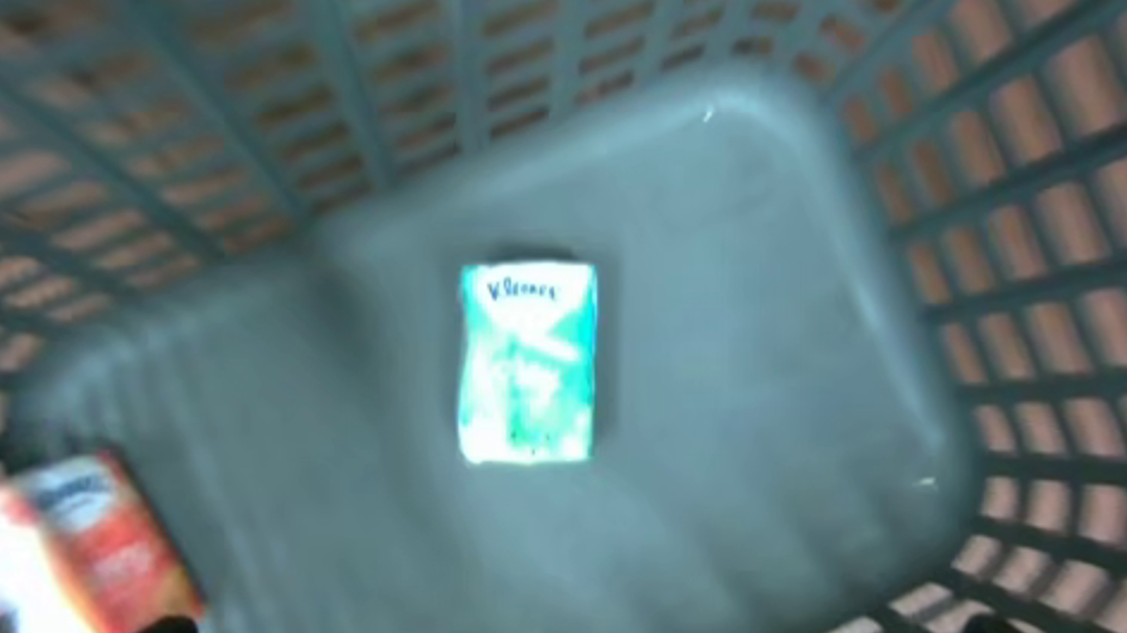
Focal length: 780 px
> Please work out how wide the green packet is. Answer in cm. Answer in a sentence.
To grasp the green packet, the gripper must open about 4.8 cm.
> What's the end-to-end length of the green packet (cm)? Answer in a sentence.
The estimate for the length of the green packet is 7.4 cm.
